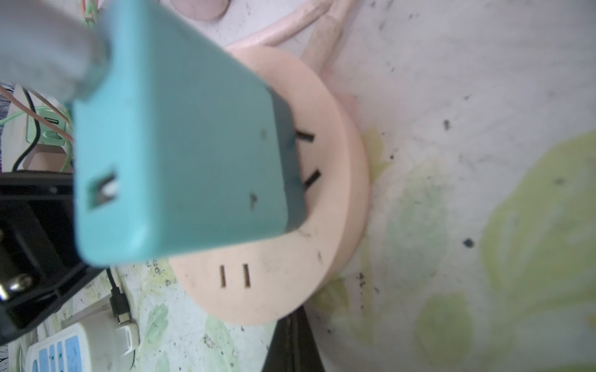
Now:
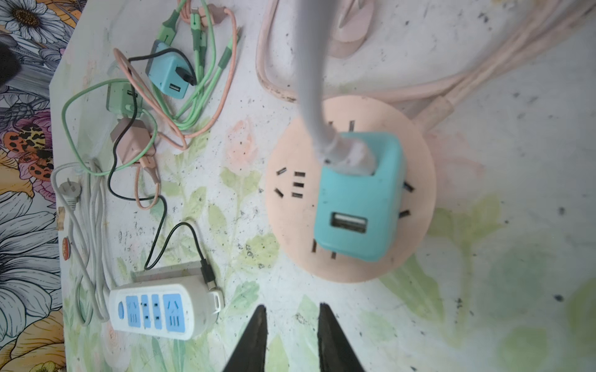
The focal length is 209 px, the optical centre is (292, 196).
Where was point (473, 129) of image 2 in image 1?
[340, 58]
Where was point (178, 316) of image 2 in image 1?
[76, 366]
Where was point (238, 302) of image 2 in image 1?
[151, 334]
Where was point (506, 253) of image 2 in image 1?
[399, 197]
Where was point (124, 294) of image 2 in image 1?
[37, 349]
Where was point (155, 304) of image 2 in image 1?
[60, 355]
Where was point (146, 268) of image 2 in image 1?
[73, 312]
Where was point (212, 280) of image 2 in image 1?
[126, 312]
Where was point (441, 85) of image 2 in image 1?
[300, 19]
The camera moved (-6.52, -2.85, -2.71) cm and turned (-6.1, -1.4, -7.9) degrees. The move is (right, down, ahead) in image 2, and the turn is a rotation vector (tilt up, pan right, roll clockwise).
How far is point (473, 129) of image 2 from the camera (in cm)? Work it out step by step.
Same point in image 1: (340, 58)
Lens distortion: small, but non-square pixels can throw off triangulation
Estimated depth: about 11.1 cm
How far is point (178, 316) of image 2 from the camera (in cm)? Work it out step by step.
Same point in image 1: (76, 366)
Lens distortion: small, but non-square pixels can throw off triangulation
Estimated depth: about 20.2 cm
